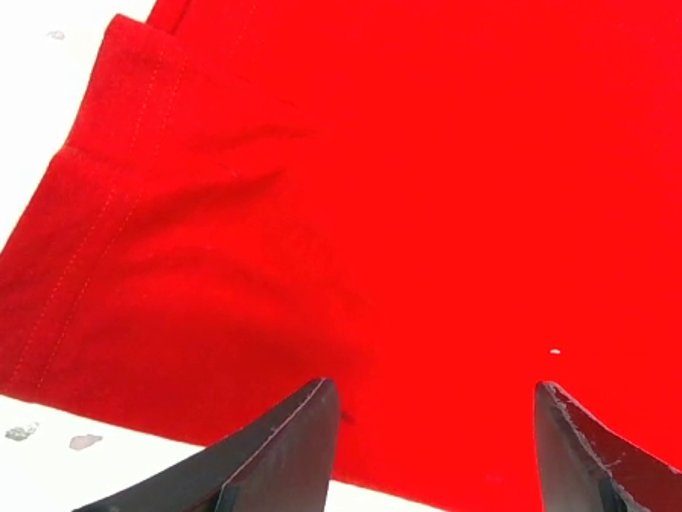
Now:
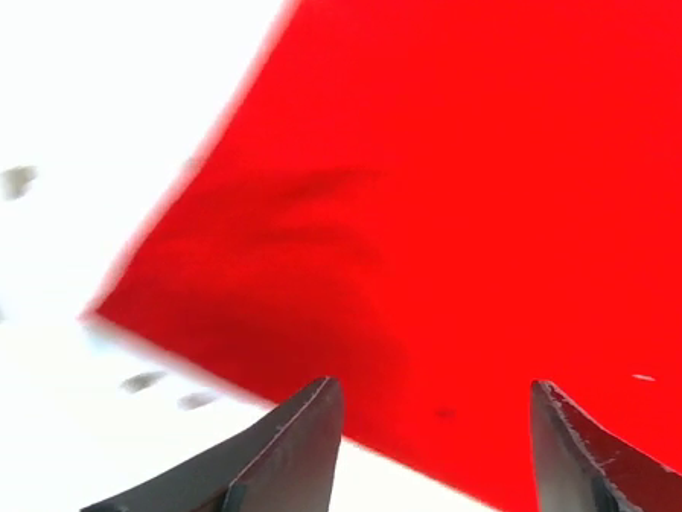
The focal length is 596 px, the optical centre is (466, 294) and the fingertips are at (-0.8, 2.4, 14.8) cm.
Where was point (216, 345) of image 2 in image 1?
[114, 377]
